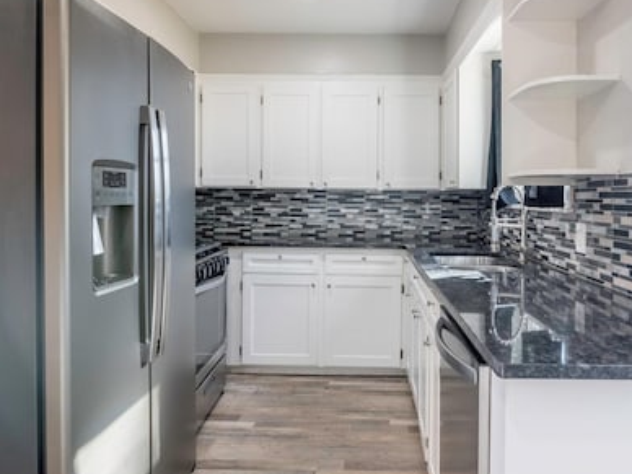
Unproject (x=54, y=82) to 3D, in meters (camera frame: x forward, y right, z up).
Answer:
(1.24, -0.65, 0.39)

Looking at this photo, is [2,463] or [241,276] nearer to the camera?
[2,463]

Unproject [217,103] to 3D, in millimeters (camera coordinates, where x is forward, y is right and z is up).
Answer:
(3676, -738, 1031)

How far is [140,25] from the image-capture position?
9.00 feet

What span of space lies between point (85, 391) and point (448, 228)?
291cm

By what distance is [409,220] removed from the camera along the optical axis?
3.76 meters

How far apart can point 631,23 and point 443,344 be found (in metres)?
1.24

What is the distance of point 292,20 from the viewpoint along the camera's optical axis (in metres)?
3.32

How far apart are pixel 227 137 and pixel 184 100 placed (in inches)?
69.4

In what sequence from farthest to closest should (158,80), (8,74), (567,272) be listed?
(567,272), (158,80), (8,74)

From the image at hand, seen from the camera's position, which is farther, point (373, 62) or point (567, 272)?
point (373, 62)

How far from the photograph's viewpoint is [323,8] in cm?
308

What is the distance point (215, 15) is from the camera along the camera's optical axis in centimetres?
330

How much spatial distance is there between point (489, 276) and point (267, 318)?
1.82m

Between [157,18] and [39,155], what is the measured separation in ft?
6.81

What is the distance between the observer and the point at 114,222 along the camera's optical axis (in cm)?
155

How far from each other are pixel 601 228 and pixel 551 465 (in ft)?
3.45

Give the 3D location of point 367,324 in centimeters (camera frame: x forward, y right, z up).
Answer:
(341, 38, -60)

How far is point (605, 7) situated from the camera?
164cm

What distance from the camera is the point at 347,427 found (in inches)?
108

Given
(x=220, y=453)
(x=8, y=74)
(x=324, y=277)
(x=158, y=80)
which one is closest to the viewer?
(x=8, y=74)

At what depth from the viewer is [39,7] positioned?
4.03 ft

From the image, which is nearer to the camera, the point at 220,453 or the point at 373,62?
the point at 220,453
